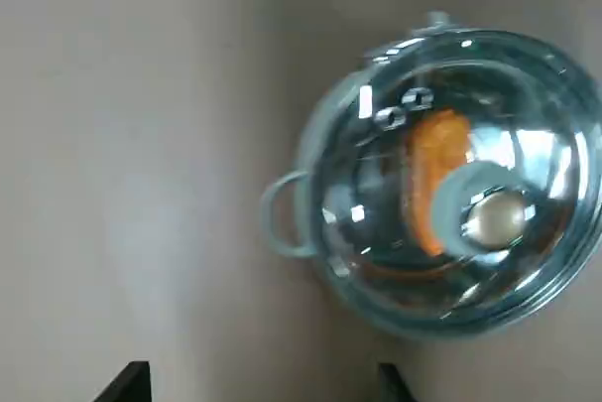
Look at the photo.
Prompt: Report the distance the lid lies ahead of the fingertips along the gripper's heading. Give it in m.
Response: 0.115 m

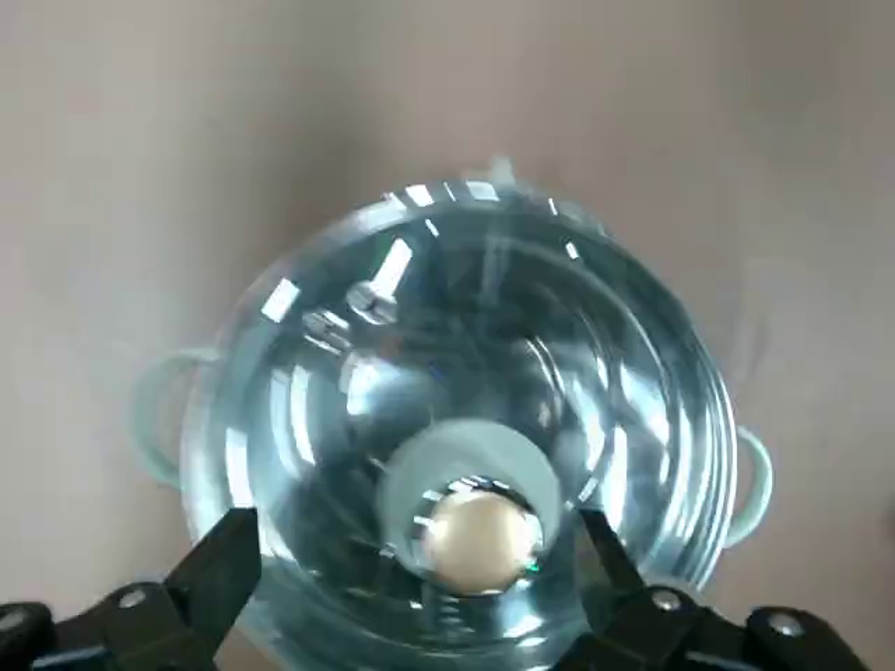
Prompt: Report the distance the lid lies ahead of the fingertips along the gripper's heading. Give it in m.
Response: 0.132 m

